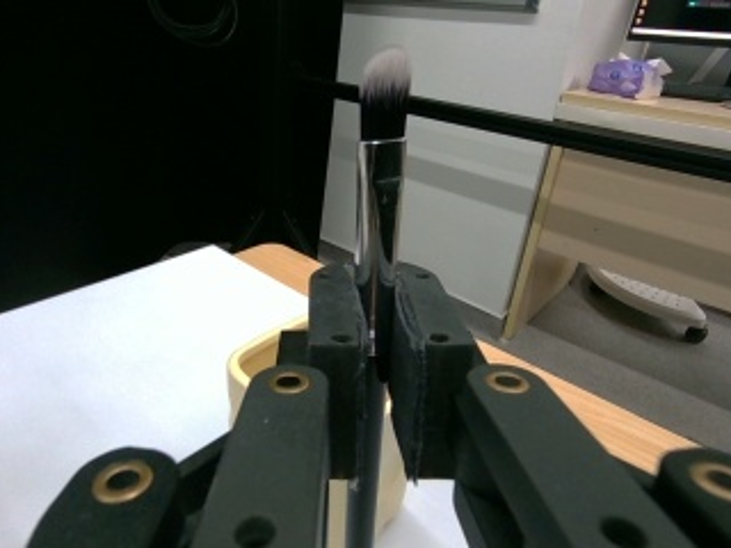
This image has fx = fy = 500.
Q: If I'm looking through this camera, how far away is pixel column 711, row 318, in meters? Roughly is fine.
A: 1.82 m
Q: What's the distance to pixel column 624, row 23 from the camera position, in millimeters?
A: 1419 mm
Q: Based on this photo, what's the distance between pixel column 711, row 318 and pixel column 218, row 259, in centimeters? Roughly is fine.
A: 187 cm
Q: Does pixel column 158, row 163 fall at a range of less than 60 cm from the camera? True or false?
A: false
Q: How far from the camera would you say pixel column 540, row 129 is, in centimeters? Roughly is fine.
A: 102 cm
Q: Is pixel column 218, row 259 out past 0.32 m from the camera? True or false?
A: true
